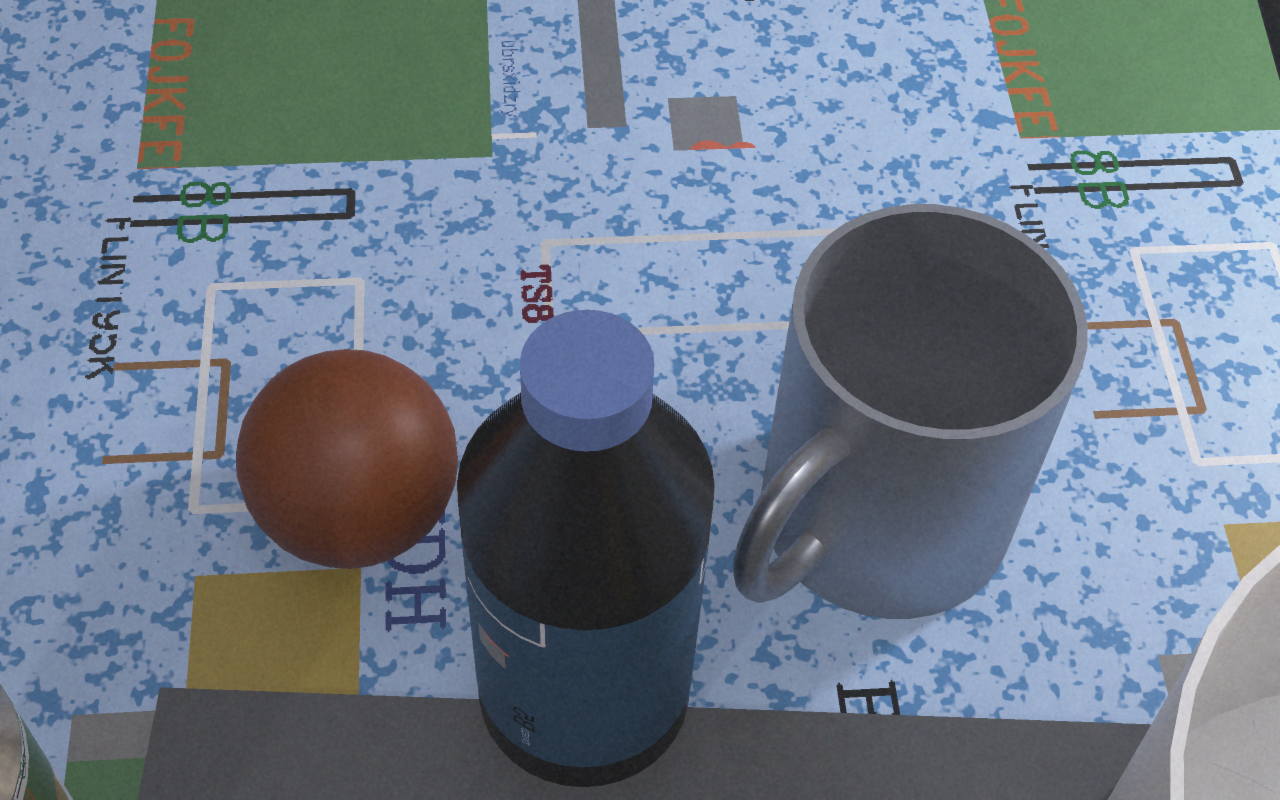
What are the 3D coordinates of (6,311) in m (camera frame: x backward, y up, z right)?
(-0.601, 0.030, -0.218)

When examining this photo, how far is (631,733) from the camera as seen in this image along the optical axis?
1.589ft

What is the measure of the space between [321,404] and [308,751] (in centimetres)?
10.2

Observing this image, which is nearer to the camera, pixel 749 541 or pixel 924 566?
pixel 749 541

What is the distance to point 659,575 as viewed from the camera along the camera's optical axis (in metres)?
0.416

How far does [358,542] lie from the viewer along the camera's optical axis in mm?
509

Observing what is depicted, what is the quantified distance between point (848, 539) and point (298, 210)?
245 mm

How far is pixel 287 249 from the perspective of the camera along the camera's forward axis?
0.620 metres

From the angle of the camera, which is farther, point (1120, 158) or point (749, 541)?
point (1120, 158)

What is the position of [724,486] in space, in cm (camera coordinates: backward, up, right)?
(-57.0, -2.8, 2.8)

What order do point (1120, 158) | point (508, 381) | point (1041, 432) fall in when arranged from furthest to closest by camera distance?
point (1120, 158), point (508, 381), point (1041, 432)

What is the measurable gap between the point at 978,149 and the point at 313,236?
249 mm

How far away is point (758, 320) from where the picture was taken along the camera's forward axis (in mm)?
609

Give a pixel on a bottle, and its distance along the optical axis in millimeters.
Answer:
[585, 555], 407 millimeters

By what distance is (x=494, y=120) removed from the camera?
0.659 meters

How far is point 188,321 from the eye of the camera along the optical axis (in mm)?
601

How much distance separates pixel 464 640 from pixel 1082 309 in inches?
8.22

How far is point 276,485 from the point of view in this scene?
1.651 feet
